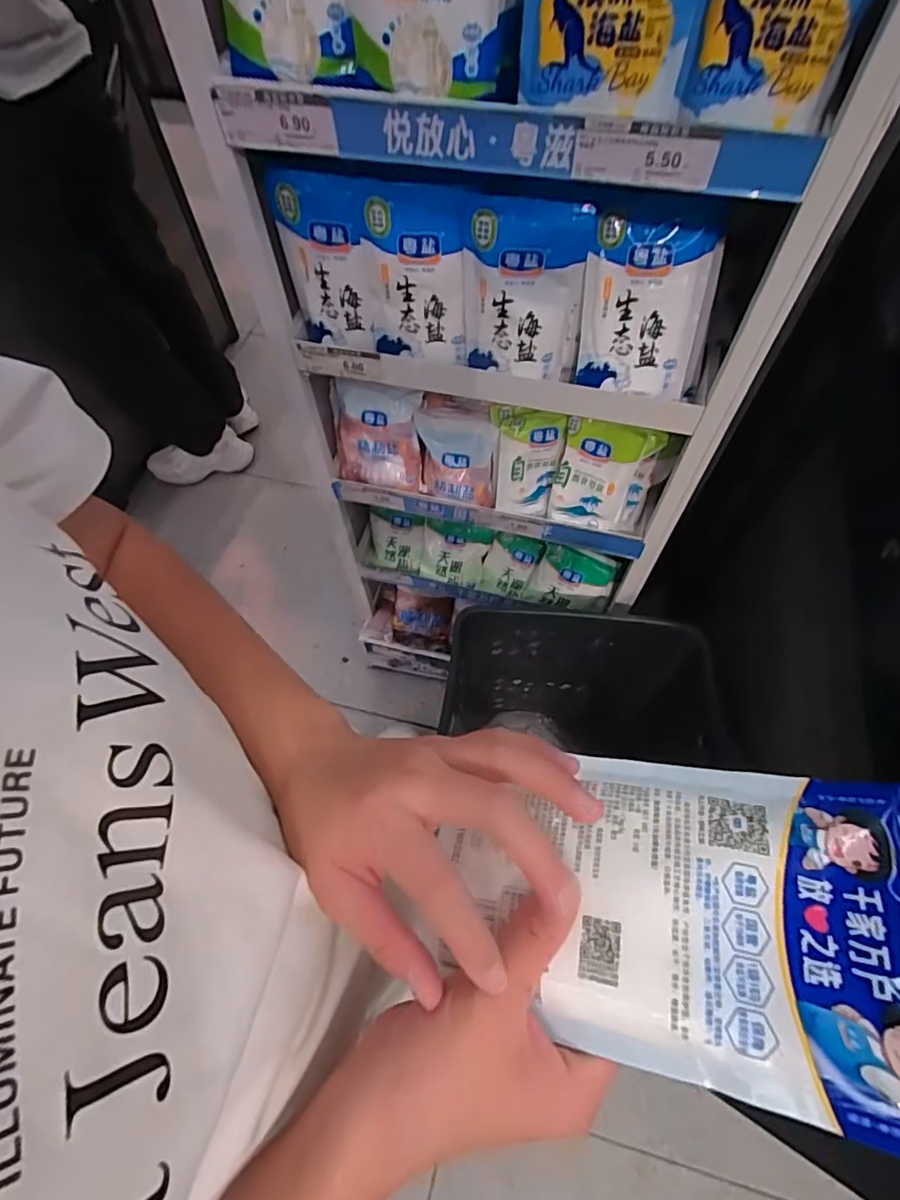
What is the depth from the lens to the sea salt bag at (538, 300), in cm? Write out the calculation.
Edges: (530, 198), (530, 378)
True span across the line of sight ≈ 18.2 cm
Span in pixels = 378 − 198 = 180 px
Focal length ≈ 570 px
Distance = focal length × true span / span in pixels = 570 × 18.2 / 180 = 57.6 cm
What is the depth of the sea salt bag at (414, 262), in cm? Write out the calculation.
Edges: (414, 183), (413, 357)
True span across the line of sight ≈ 17.9 cm
Span in pixels = √((414 − 413)² + (357 − 183)²) = 174 px
Distance = focal length × true span / span in pixels = 570 × 17.9 / 174 = 58.6 cm
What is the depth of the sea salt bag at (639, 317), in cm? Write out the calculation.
Edges: (676, 216), (652, 396)
True span across the line of sight ≈ 18.5 cm
Span in pixels = √((676 − 652)² + (396 − 216)²) = 182 px
Distance = focal length × true span / span in pixels = 570 × 18.5 / 182 = 57.9 cm
